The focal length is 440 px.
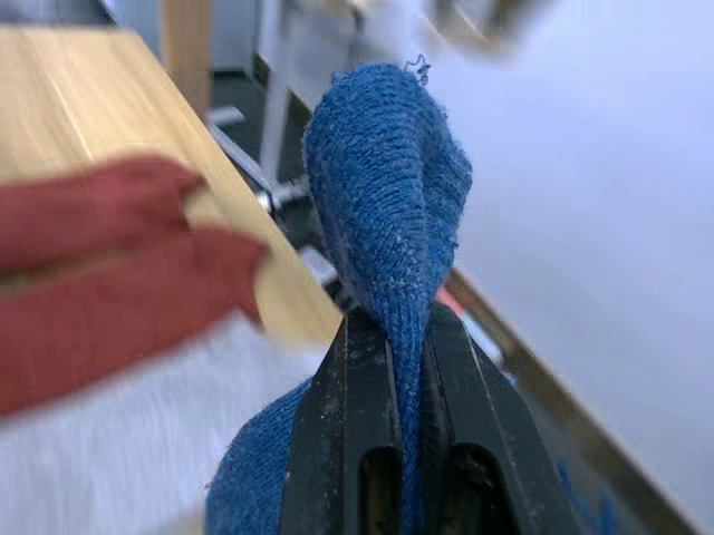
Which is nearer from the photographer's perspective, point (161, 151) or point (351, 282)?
point (351, 282)

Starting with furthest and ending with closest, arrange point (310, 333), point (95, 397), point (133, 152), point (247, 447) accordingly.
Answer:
point (133, 152) → point (310, 333) → point (95, 397) → point (247, 447)

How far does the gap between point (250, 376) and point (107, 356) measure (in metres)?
0.073

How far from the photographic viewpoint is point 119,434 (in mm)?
202

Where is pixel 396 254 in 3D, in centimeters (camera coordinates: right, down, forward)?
(0.7, -0.2, 7.8)

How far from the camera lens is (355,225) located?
8.1 centimetres

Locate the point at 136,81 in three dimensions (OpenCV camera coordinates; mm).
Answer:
(-210, -175, 415)

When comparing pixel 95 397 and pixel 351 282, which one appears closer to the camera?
pixel 351 282

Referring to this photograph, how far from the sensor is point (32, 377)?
0.668 ft

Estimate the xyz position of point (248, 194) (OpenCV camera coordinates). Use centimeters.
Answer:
(-8.4, -5.4, 34.1)

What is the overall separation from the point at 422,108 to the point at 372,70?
0.50 inches

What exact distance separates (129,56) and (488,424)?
20.34 inches

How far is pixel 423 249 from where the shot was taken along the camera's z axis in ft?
0.261

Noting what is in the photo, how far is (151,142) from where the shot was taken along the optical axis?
35.6 cm

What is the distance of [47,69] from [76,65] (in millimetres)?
26

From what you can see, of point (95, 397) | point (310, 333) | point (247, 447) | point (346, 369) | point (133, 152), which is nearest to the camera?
point (346, 369)

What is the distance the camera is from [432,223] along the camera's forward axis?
0.095m

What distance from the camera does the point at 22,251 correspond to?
24.3 centimetres

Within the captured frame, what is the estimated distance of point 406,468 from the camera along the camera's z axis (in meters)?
0.067

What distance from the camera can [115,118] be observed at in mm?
367

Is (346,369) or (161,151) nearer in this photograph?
(346,369)

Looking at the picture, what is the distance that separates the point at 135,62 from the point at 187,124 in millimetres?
120

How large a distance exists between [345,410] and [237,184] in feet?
1.021
